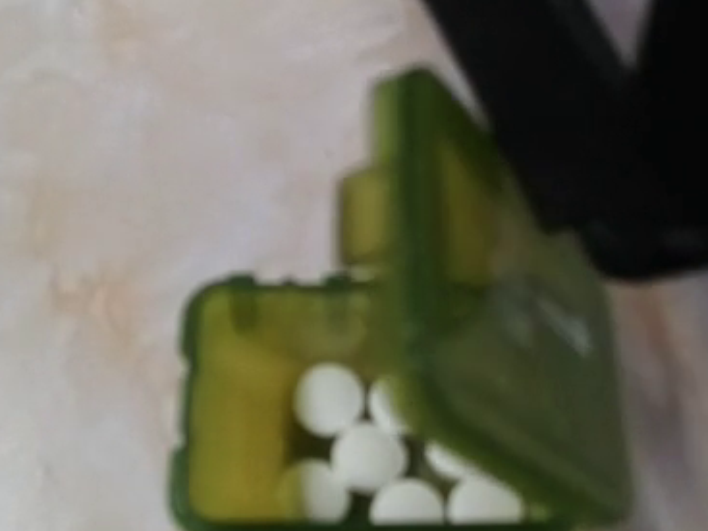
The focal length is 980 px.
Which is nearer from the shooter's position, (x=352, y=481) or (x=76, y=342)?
(x=352, y=481)

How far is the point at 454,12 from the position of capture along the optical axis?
85 millimetres

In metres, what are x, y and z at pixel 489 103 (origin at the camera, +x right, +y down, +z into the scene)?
(0.011, -0.014, 0.082)

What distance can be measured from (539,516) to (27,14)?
122mm

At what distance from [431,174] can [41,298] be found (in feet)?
0.269

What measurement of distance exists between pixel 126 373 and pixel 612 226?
0.072m

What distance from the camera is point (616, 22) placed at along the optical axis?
149 mm

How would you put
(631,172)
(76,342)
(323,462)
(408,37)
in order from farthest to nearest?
(408,37) → (76,342) → (323,462) → (631,172)

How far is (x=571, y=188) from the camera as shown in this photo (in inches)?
3.04

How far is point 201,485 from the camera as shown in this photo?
0.090m

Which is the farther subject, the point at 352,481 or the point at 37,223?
the point at 37,223

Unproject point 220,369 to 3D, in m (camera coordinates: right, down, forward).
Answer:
(-0.013, 0.010, 0.096)

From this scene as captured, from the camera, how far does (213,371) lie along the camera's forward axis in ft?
0.314

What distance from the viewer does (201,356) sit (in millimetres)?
96

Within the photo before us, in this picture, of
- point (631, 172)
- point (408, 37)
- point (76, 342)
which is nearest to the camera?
point (631, 172)

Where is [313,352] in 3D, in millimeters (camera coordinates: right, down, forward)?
(-4, 9, 104)

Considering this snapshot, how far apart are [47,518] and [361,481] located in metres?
0.040

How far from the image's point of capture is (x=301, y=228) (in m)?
0.134

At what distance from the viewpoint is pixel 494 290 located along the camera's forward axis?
7.2 centimetres

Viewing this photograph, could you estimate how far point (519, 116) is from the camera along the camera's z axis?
8.0cm

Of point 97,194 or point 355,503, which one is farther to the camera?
point 97,194

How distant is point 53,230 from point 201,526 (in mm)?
64

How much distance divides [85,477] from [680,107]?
8.3cm
